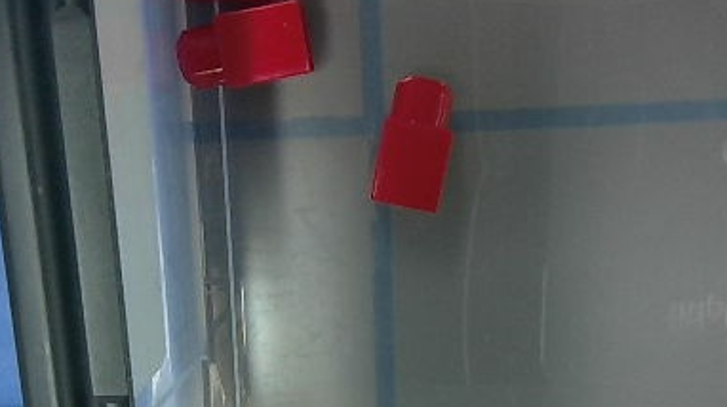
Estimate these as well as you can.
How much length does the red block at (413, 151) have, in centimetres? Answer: 5.8
